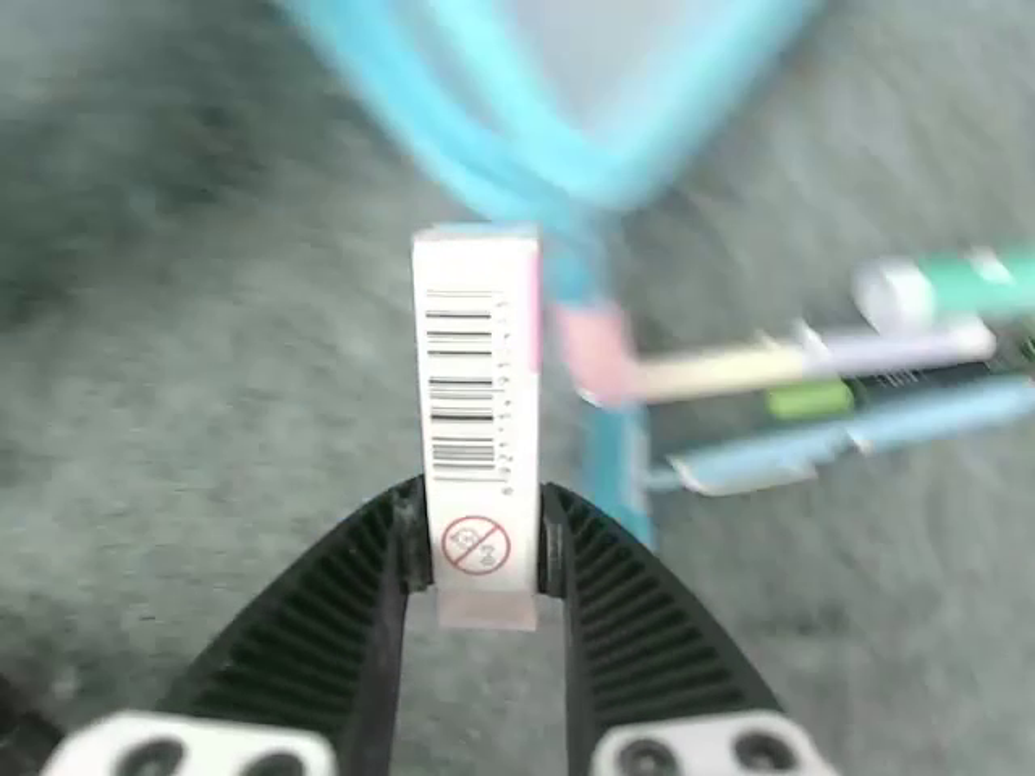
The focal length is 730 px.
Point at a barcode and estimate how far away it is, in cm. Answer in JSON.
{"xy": [458, 316], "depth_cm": 10.8}
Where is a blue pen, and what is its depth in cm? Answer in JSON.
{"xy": [749, 464], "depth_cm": 24.4}
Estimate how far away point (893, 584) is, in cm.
26.3
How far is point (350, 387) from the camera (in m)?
0.225
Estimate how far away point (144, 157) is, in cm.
20.8
